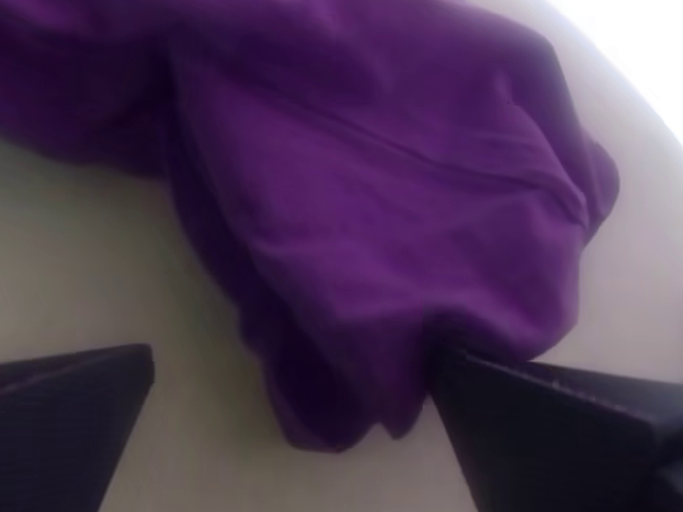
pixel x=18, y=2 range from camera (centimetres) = 8
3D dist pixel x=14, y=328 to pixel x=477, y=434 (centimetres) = 13
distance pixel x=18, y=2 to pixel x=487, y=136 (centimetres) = 13
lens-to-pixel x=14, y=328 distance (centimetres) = 12
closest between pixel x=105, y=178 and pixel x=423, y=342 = pixel x=423, y=342
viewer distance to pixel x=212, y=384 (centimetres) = 14
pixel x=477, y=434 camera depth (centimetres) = 9
